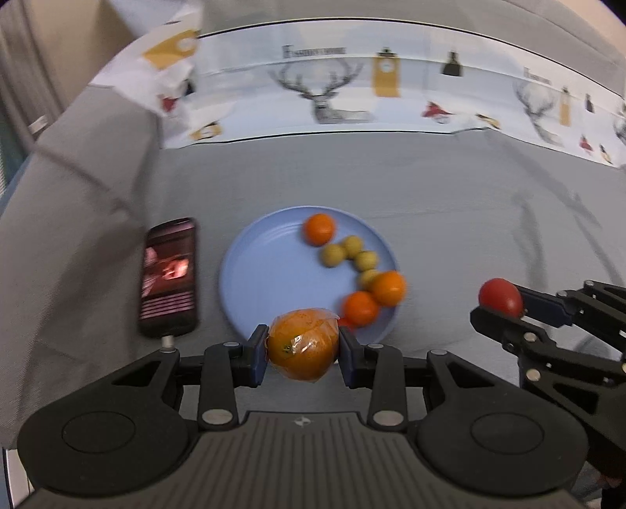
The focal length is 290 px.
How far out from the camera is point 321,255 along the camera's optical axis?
33.4 centimetres

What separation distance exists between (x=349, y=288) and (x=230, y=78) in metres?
0.49

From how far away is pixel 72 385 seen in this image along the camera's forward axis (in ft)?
0.55

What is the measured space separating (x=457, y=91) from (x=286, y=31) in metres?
0.41

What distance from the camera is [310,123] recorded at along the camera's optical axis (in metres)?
0.50

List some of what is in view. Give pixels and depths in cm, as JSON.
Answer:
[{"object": "lit phone", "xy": [170, 274], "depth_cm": 32.0}, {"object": "blue plate", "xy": [266, 274], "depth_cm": 32.7}, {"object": "grey blanket", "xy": [78, 219], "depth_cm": 22.5}]

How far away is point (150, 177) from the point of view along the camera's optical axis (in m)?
0.38

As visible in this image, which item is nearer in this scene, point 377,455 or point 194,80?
point 377,455

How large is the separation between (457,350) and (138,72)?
2.053ft

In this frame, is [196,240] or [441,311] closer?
[441,311]

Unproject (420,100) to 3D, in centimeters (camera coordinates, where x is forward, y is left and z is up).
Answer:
(54.1, -25.6, 36.0)

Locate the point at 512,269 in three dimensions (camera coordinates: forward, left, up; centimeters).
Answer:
(33.1, -28.8, -1.2)

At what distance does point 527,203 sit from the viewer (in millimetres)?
399

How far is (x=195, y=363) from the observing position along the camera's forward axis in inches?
3.72

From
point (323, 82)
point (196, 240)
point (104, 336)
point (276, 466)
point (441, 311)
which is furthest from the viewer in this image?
point (323, 82)

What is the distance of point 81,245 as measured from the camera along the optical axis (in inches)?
8.78

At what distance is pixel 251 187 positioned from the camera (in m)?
0.41

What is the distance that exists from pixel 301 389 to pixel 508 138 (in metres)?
0.63
